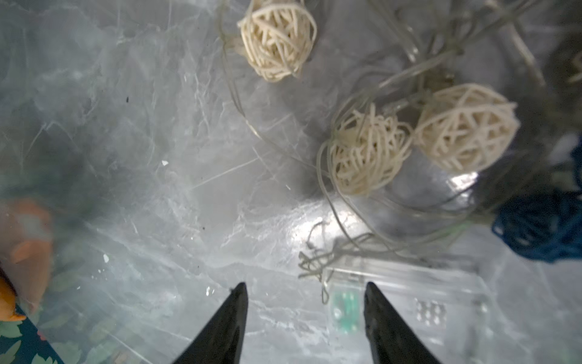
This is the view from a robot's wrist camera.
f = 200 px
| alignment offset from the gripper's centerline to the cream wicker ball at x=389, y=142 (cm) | 3.6 to the right / 6.2 up |
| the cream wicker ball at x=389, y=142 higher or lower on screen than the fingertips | higher |
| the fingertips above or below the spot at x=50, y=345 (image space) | above |
